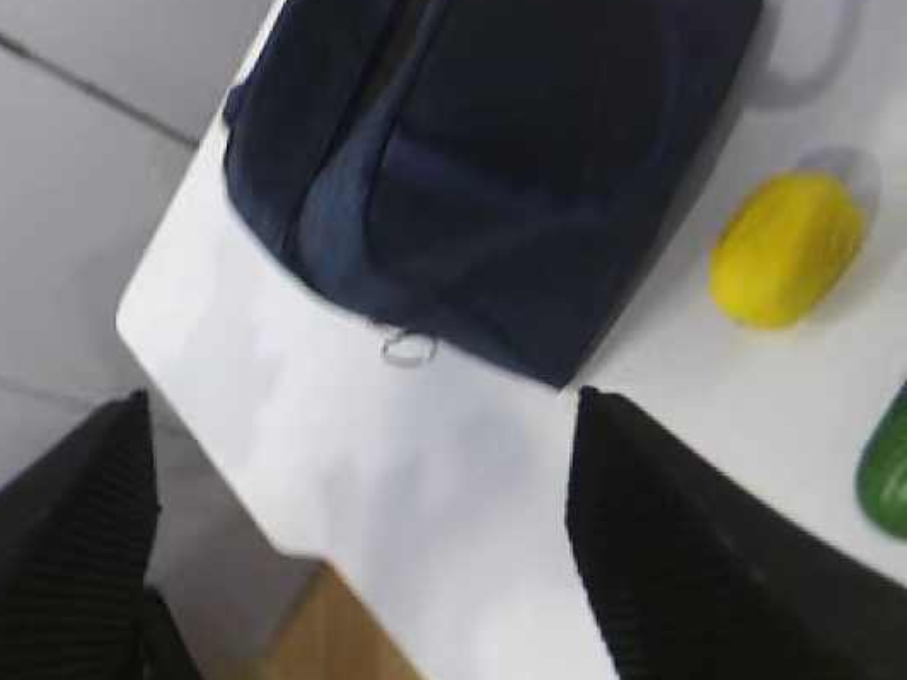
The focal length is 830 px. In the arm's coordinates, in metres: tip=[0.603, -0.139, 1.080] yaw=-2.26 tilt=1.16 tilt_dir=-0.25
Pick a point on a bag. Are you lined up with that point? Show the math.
Bag: at (498, 133)
Going straight down, the gripper lands at: (897, 638)
Error right in the image ≈ -0.054 m
Error up in the image ≈ 0.184 m
Image right, in the arm's axes = (cos(yaw), sin(yaw)) = (cos(-2.26), sin(-2.26)) = (-0.636, -0.772)
Image up, in the arm's axes = (-sin(yaw), cos(yaw)) = (0.772, -0.636)
Move = error right · image right + error up · image up = -0.054 · (-0.636, -0.772) + 0.184 · (0.772, -0.636) = (0.176, -0.075) m
New position = tip + move = (0.603, -0.139) + (0.176, -0.075) = (0.779, -0.214) m
Distance to move = √(0.176² + (-0.075)²) = 0.191 m
Lined up (within 0.02 m)? 0.191 ≥ 0.02, so no
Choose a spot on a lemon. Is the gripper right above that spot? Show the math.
Lemon: at (785, 247)
Going straight down, the gripper lands at: (897, 638)
Error right in the image ≈ 0.016 m (as if seen from straight overhead; perspective puts the point's pixel left of the landing spot)
Error up in the image ≈ 0.133 m
Image right, in the arm's axes = (cos(yaw), sin(yaw)) = (cos(-2.26), sin(-2.26)) = (-0.636, -0.772)
Image up, in the arm's axes = (-sin(yaw), cos(yaw)) = (0.772, -0.636)
Move = error right · image right + error up · image up = 0.016 · (-0.636, -0.772) + 0.133 · (0.772, -0.636) = (0.092, -0.097) m
New position = tip + move = (0.603, -0.139) + (0.092, -0.097) = (0.695, -0.236) m
Distance to move = √(0.092² + (-0.097)²) = 0.134 m
Lined up (within 0.02 m)? 0.134 ≥ 0.02, so no
